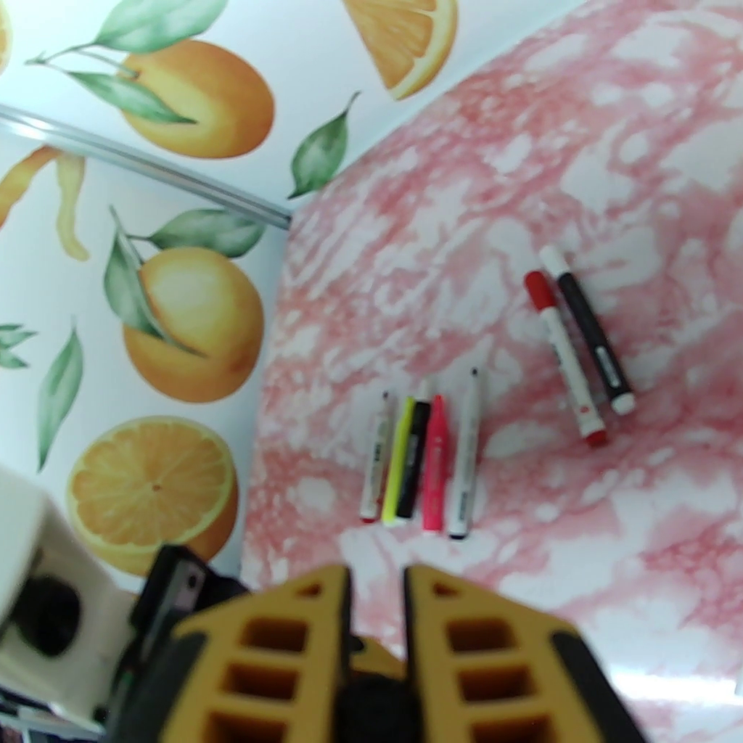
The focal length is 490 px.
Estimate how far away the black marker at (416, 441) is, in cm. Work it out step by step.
Real size: about 13.0 cm
Endpoints: (404, 519), (426, 378)
Size in pixels = sqrt((426 - 404)^2 + (519 - 378)^2) = 143 px
Distance = focal length * real size / size in pixels = 490 * 13.0 / 143 = 44.5 cm
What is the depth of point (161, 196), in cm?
78.8
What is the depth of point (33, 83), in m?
0.534
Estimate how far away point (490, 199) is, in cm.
43.8
